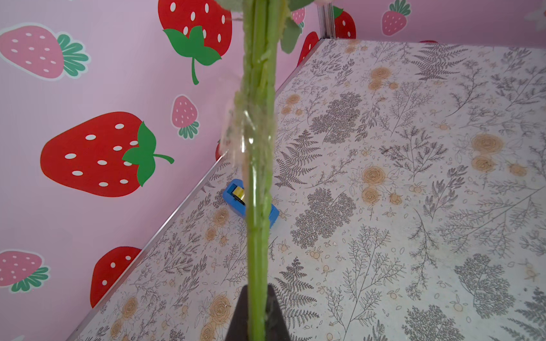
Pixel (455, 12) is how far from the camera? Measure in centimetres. 51.4
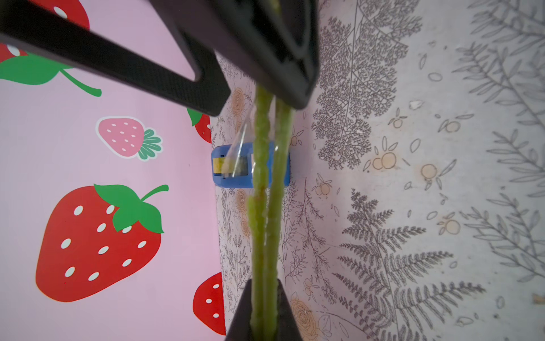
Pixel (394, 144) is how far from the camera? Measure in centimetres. 13.2
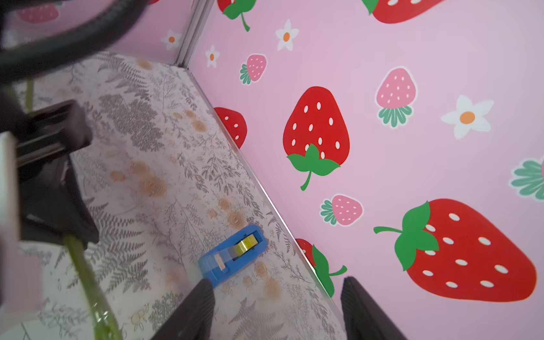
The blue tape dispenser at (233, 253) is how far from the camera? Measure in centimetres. 37.5
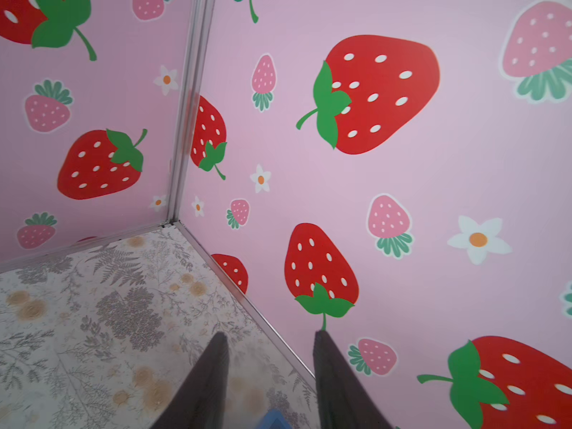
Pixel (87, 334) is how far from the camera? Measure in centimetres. 42.9
